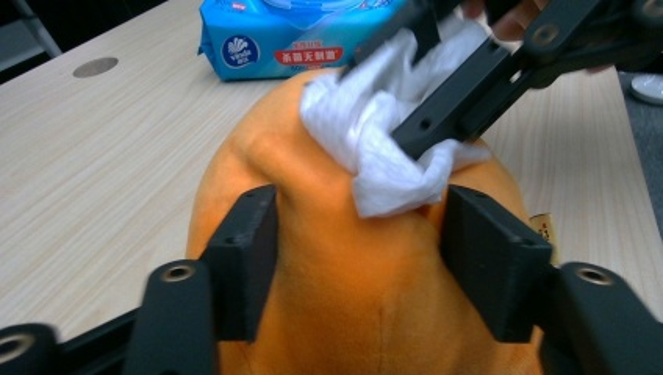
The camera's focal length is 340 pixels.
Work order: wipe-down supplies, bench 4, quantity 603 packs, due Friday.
**depth of the orange plush toy at column 344, row 297
Roughly is fine.**
9 centimetres.

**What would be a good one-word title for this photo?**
Wiping

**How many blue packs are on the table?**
There is one blue pack on the table.

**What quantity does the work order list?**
603 packs

**How long would a straight line from the orange plush toy at column 344, row 297 to pixel column 271, row 235 be? Roughly is fine.**
3 centimetres.

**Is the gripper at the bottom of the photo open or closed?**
It is open, with its two jaws apart on either side of the soft orange object.

